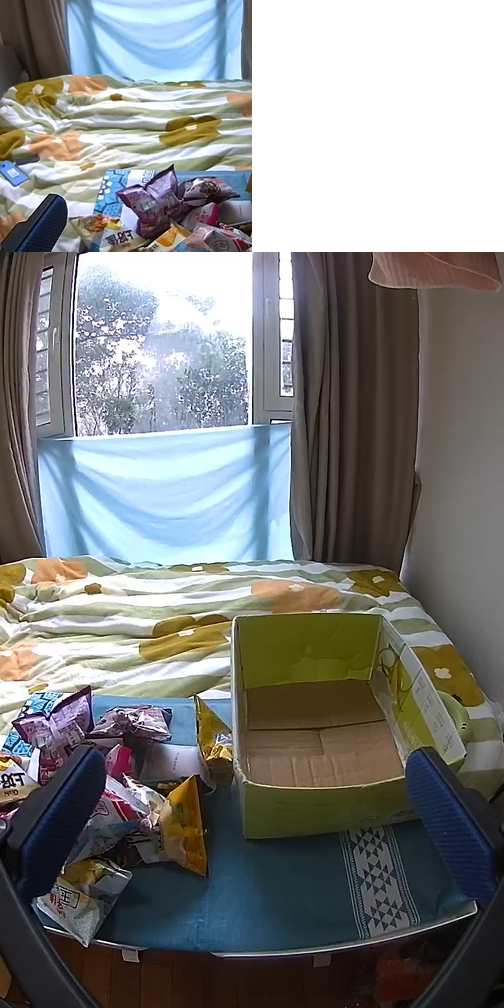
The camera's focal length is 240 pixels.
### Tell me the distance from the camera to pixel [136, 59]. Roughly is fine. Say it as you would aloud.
one thousand six hundred twenty-three millimetres

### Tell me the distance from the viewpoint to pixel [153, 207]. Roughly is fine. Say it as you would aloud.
four hundred forty millimetres

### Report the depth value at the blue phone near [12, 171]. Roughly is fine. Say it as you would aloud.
nine hundred sixty-nine millimetres

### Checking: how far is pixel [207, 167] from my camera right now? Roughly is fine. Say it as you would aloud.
eight hundred fifty millimetres

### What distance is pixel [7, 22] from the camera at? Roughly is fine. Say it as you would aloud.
one thousand four hundred eighty-two millimetres

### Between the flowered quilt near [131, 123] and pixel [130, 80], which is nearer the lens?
the flowered quilt near [131, 123]

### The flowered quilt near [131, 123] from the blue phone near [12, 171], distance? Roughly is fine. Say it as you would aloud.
six hundred two millimetres

